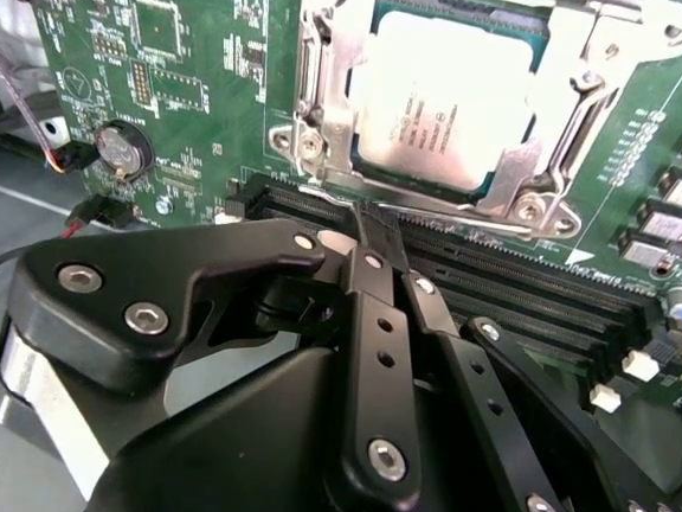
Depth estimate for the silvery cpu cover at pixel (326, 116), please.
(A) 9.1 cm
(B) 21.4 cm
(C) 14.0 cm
C
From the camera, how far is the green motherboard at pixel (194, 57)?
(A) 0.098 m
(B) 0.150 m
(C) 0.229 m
B
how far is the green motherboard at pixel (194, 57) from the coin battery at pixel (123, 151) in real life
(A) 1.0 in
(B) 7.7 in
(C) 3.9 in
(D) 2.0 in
D
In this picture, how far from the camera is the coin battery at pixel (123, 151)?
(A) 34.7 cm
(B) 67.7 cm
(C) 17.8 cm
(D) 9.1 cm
C
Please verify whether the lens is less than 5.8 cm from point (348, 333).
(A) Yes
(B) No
B
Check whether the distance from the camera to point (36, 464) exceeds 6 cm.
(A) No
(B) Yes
B
